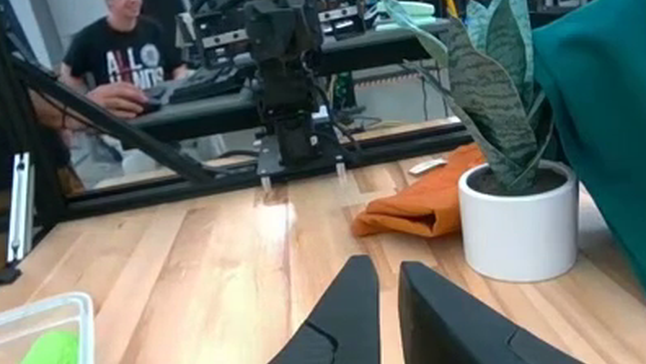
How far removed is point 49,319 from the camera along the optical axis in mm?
381

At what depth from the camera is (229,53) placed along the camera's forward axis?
0.60m

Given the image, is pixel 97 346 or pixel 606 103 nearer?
pixel 606 103

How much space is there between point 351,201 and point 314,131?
157mm

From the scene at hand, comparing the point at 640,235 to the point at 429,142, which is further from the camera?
the point at 429,142

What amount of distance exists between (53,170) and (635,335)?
2.397 feet

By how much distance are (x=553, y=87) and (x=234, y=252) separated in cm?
36.2

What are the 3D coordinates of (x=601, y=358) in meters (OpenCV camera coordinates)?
(0.181, 0.114, 0.337)

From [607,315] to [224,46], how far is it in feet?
1.48

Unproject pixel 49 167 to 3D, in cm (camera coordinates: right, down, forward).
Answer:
(-38.7, -2.0, 74.7)

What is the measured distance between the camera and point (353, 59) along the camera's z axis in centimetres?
108.3

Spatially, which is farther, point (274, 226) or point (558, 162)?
point (274, 226)

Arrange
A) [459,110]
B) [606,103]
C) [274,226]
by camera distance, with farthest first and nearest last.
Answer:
1. [274,226]
2. [459,110]
3. [606,103]

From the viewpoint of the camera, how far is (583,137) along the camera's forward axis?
38.9cm

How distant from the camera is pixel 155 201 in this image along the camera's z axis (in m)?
0.78

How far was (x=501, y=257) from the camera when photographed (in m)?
0.43

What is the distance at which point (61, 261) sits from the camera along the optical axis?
0.63 m

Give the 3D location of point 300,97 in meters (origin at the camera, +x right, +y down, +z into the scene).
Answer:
(-0.030, -0.115, 0.722)

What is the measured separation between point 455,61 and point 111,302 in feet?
1.29

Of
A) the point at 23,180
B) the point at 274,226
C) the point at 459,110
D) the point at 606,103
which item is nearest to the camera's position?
the point at 606,103

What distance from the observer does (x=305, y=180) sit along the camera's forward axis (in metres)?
0.77

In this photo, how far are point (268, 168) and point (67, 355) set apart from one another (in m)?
0.45

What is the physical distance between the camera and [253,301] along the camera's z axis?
0.48 meters
